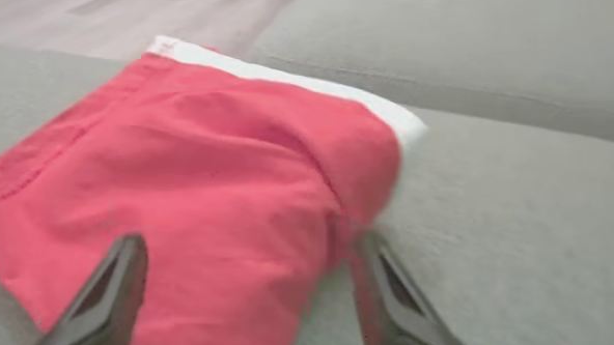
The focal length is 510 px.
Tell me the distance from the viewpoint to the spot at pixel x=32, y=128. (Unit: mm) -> 296 mm
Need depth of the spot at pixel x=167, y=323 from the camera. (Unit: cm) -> 15.0 cm
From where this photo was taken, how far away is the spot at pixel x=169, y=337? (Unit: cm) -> 14.8 cm
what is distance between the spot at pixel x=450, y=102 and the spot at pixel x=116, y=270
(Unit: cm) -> 47.6 cm
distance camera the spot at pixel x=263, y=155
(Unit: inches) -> 7.3 in
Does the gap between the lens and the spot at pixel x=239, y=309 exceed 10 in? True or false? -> false
